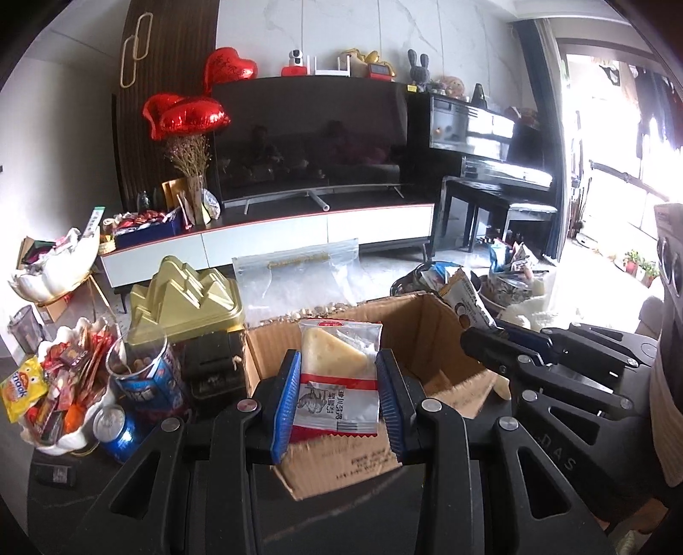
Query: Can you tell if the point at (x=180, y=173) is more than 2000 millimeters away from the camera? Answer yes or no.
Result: No
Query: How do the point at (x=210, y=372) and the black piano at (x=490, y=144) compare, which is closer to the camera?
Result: point at (x=210, y=372)
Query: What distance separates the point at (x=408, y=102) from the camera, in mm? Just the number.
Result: 1305
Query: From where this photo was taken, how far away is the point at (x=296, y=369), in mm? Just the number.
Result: 105
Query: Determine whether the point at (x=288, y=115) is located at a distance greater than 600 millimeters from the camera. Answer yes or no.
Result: Yes
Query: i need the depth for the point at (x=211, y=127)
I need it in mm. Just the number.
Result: 944
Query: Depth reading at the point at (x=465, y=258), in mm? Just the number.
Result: 1705
